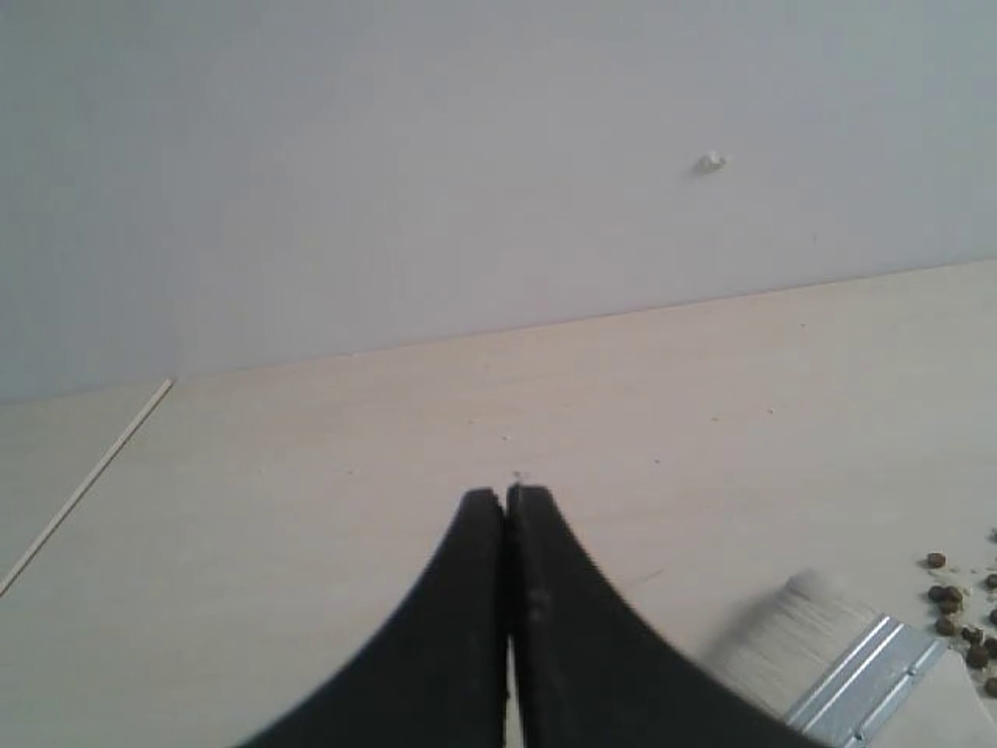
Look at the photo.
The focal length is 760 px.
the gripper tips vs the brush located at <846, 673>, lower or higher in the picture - higher
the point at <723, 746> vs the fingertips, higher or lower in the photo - lower
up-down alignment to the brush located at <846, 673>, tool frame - 17.4 centimetres down
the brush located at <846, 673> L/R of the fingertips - right
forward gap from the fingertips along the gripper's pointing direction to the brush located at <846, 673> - 15.5 centimetres
